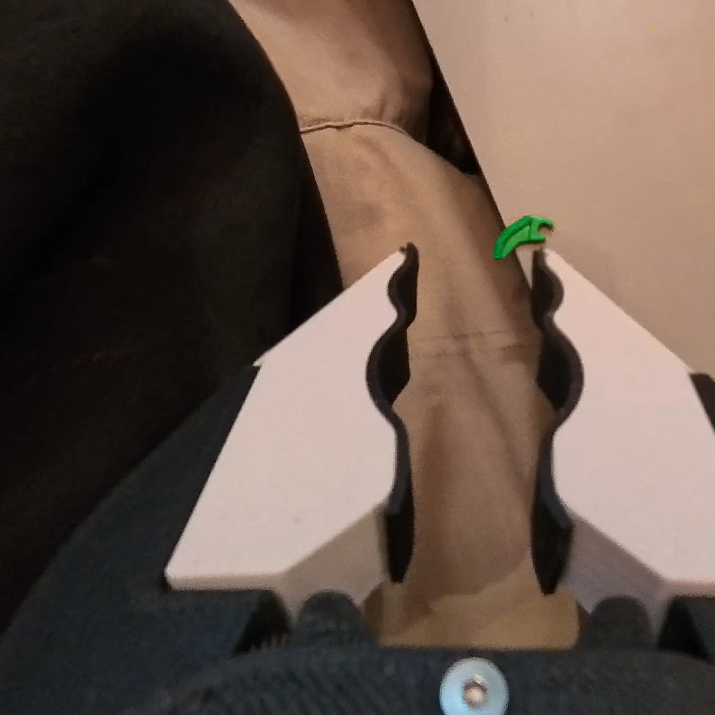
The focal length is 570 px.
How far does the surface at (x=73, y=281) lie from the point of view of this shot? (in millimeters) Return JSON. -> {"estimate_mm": 143}
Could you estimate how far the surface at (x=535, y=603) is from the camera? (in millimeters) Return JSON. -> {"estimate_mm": 203}
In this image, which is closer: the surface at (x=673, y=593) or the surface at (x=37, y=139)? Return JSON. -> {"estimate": "surface at (x=673, y=593)"}
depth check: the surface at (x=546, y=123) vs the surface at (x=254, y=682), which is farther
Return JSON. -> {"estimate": "surface at (x=546, y=123)"}
